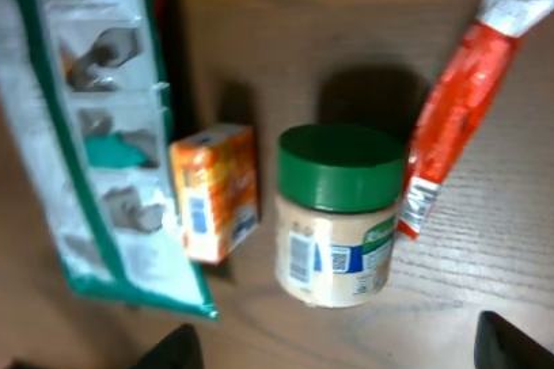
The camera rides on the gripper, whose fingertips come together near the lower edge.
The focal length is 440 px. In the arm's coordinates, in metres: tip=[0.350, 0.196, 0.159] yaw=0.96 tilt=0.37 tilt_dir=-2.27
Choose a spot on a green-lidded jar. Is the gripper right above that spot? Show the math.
Green-lidded jar: pixel (336, 215)
Where the gripper would land: (437, 154)
Error right in the picture: about -0.038 m
Error up in the picture: about -0.021 m
Picture right, in the arm's axes = (cos(yaw), sin(yaw)) = (cos(0.96), sin(0.96)) = (0.574, 0.819)
Picture up, in the arm's axes = (-sin(yaw), cos(yaw)) = (-0.819, 0.574)
Move = error right * picture right + error up * picture up = -0.038 * (0.574, 0.819) + (-0.021) * (-0.819, 0.574) = (-0.005, -0.043) m
Goal = tip + move = (0.350, 0.196) + (-0.005, -0.043) = (0.345, 0.153) m
Length of the move = sqrt((-0.005)^2 + (-0.043)^2) = 0.043 m
Lined up (within 0.02 m)? 0.043 >= 0.02, so no
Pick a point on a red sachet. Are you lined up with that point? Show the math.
Red sachet: pixel (469, 88)
Where the gripper would land: (437, 154)
Error right in the picture: about 0.013 m
Error up in the picture: about 0.034 m
Picture right, in the arm's axes = (cos(yaw), sin(yaw)) = (cos(0.96), sin(0.96)) = (0.574, 0.819)
Picture up, in the arm's axes = (-sin(yaw), cos(yaw)) = (-0.819, 0.574)
Move = error right * picture right + error up * picture up = 0.013 * (0.574, 0.819) + 0.034 * (-0.819, 0.574) = (-0.020, 0.030) m
Goal = tip + move = (0.350, 0.196) + (-0.020, 0.030) = (0.330, 0.226) m
Length of the move = sqrt((-0.020)^2 + 0.030^2) = 0.036 m
Lined up (within 0.02 m)? 0.036 >= 0.02, so no
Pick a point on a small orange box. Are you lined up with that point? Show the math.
Small orange box: pixel (213, 189)
Where the gripper would land: (437, 154)
Error right in the picture: about -0.117 m
Error up in the picture: about -0.026 m
Picture right, in the arm's axes = (cos(yaw), sin(yaw)) = (cos(0.96), sin(0.96)) = (0.574, 0.819)
Picture up, in the arm's axes = (-sin(yaw), cos(yaw)) = (-0.819, 0.574)
Move = error right * picture right + error up * picture up = -0.117 * (0.574, 0.819) + (-0.026) * (-0.819, 0.574) = (-0.046, -0.111) m
Goal = tip + move = (0.350, 0.196) + (-0.046, -0.111) = (0.304, 0.085) m
Length of the move = sqrt((-0.046)^2 + (-0.111)^2) = 0.120 m
Lined up (within 0.02 m)? 0.120 >= 0.02, so no
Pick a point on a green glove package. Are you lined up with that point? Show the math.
Green glove package: pixel (82, 130)
Where the gripper would land: (437, 154)
Error right in the picture: about -0.209 m
Error up in the picture: about 0.000 m
Picture right, in the arm's axes = (cos(yaw), sin(yaw)) = (cos(0.96), sin(0.96)) = (0.574, 0.819)
Picture up, in the arm's axes = (-sin(yaw), cos(yaw)) = (-0.819, 0.574)
Move = error right * picture right + error up * picture up = -0.209 * (0.574, 0.819) + 0.000 * (-0.819, 0.574) = (-0.120, -0.171) m
Goal = tip + move = (0.350, 0.196) + (-0.120, -0.171) = (0.230, 0.025) m
Length of the move = sqrt((-0.120)^2 + (-0.171)^2) = 0.209 m
Lined up (within 0.02 m)? 0.209 >= 0.02, so no
